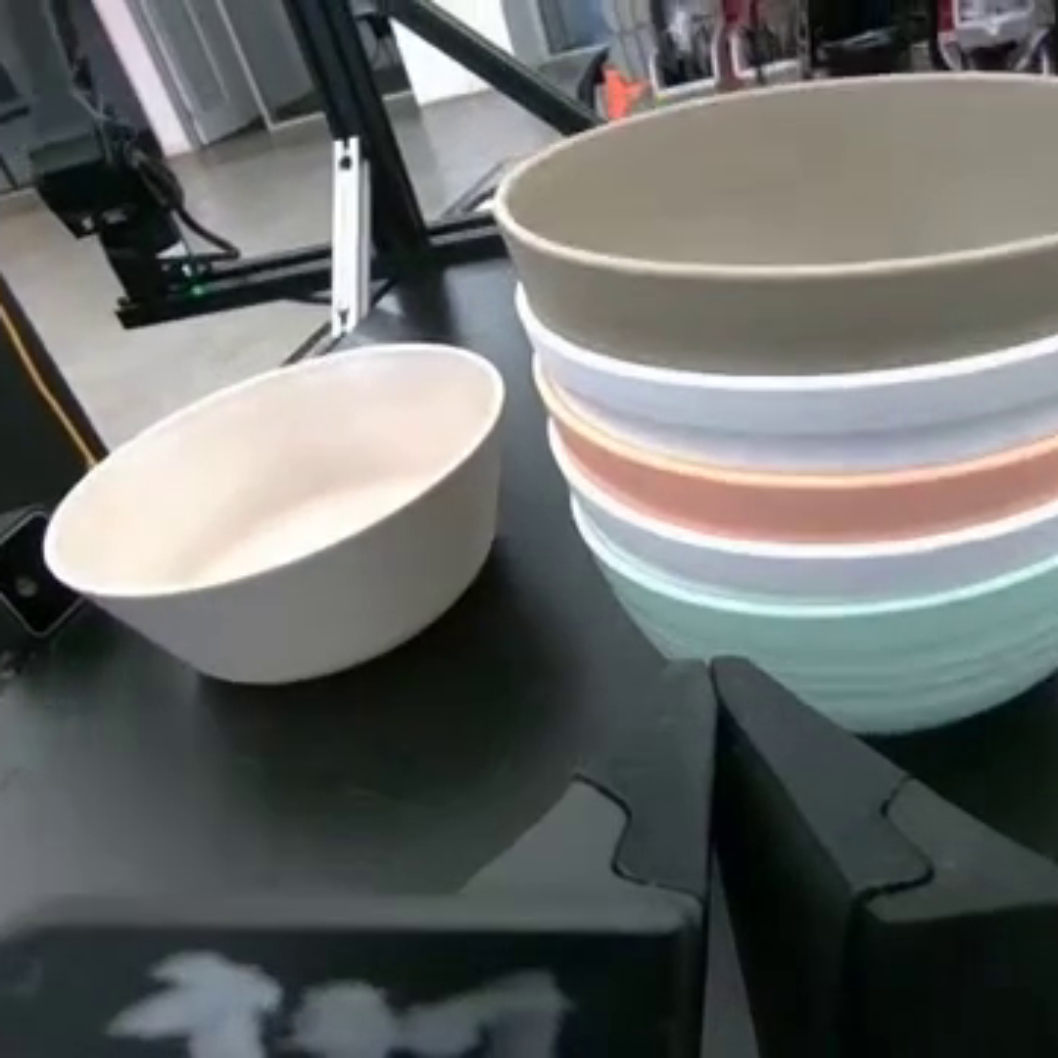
If this photo were rotated 90 degrees counterclockwise, would the olive-grey bowl located at (880, 221) end up nearer the top or bottom? top
To back away from the olive-grey bowl located at (880, 221), should the gripper move toward the left or right side of the image? left
After mirroring the image left-to-right, is the cream-white bowl located at (271, 533) on the right or left side? right
Would tapping the mint green bowl located at (897, 665) from the left move it closer to the middle of the image? no
